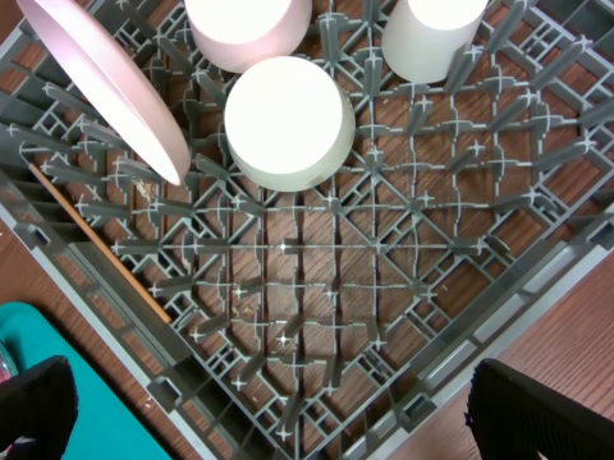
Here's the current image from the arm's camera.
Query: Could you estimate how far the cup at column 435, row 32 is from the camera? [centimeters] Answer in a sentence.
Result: It's about 31.7 cm away.
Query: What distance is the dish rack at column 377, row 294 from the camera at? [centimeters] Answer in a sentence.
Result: The camera is 41.2 cm from the dish rack at column 377, row 294.
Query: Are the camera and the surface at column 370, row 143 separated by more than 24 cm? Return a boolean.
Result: true
